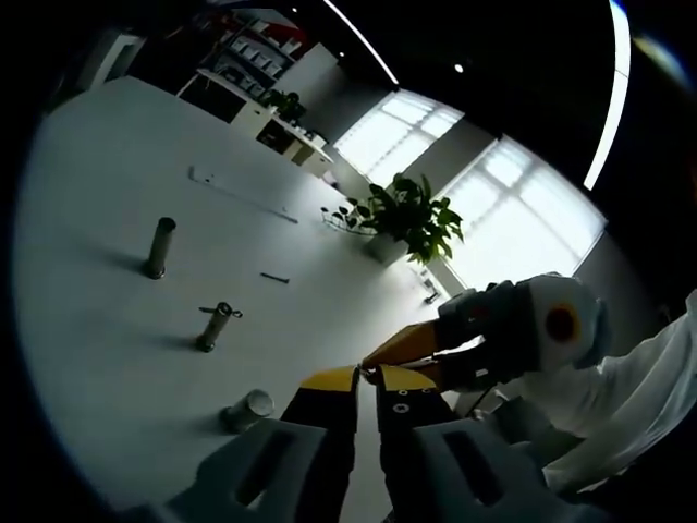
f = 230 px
**In terms of depth, which comes first from the camera: the point at (292, 219) or the point at (438, 162)?**
the point at (292, 219)

**In terms of depth, which comes first from the camera: the point at (247, 169) or the point at (200, 432)?**
the point at (200, 432)

**In terms of depth, which comes first from the camera: the point at (263, 253) or the point at (244, 86)?**
the point at (263, 253)

**how far away is the point at (319, 295) from the camera in this shot
Measure in centimetres.**
40.0 cm

**Any idea how far the point at (200, 432) is from the point at (292, 219), in centimetres?**
49.8 cm

**how far apart the point at (438, 162) and the point at (319, 295)
Measure in centimetres.**
283.0 cm

**Taking depth into account, what's the distance between the point at (244, 86) and the point at (247, 169), in centimetres?**
463.3 cm

